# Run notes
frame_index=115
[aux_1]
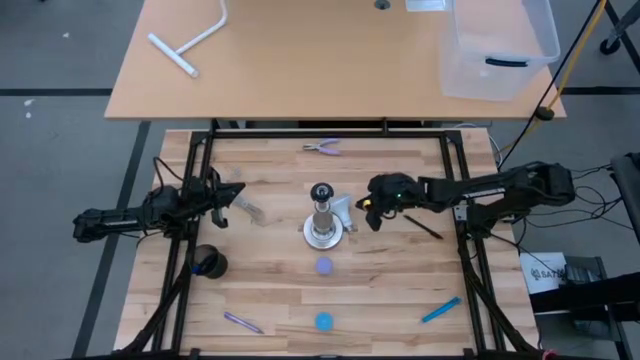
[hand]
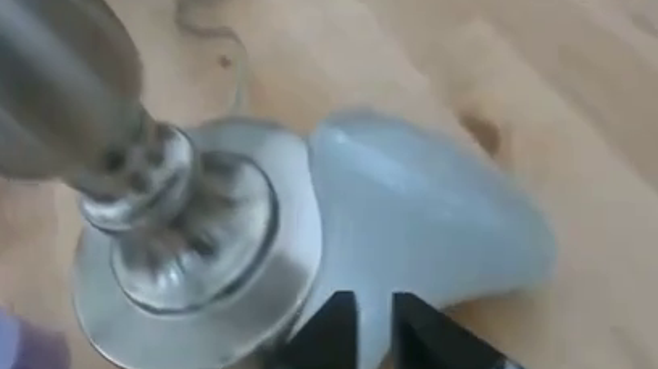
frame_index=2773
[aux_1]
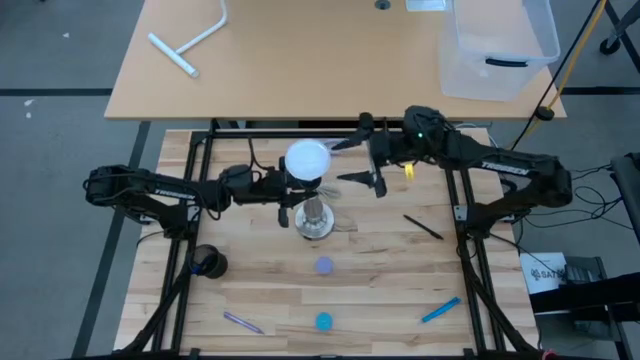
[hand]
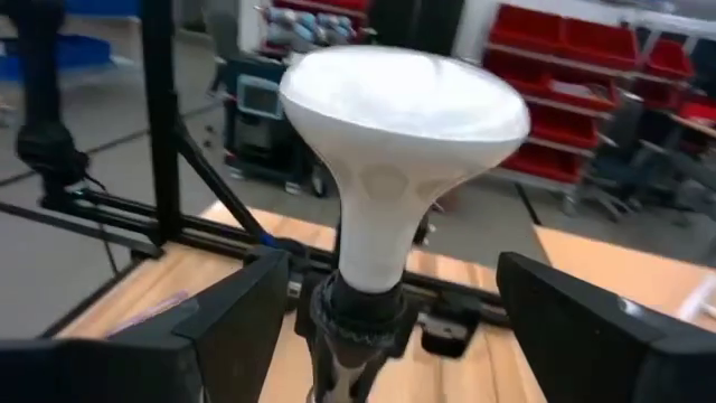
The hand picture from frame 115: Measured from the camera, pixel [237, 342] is 19.5 cm away.
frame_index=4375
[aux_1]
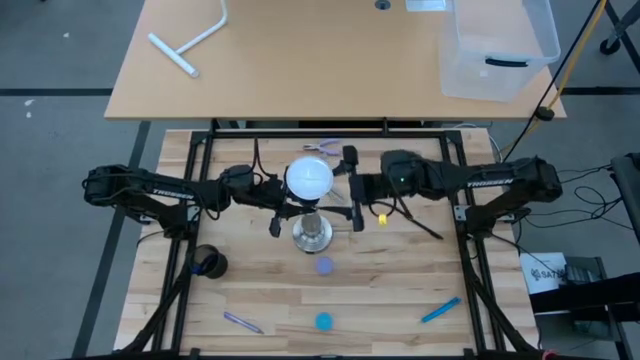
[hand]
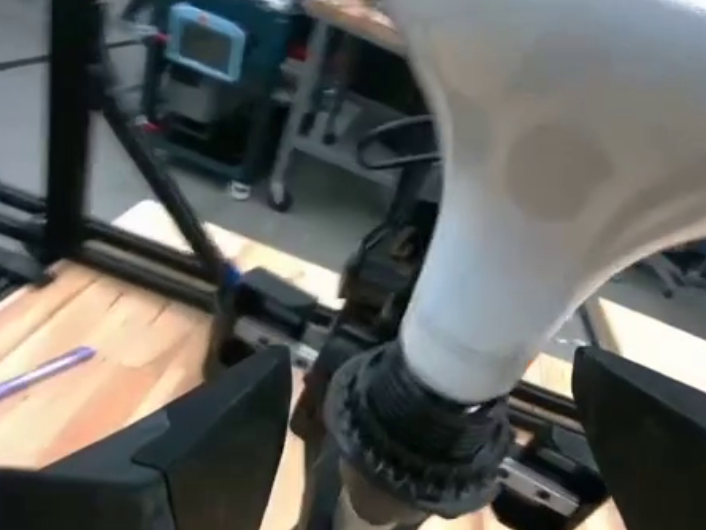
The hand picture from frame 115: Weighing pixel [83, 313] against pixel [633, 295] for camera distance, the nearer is pixel [633, 295].
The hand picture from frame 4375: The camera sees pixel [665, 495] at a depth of 7.3 cm.
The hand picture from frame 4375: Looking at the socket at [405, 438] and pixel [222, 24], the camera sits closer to the socket at [405, 438].
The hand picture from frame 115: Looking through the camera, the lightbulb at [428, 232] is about 16.7 cm away.
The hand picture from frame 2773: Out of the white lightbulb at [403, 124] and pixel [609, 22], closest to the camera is the white lightbulb at [403, 124].
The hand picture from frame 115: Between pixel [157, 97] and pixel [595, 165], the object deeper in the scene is pixel [157, 97].
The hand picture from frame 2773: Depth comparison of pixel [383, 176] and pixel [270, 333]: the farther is pixel [383, 176].
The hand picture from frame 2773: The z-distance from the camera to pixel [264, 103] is 228.5 cm.
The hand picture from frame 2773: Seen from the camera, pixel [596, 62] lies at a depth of 272.0 cm.
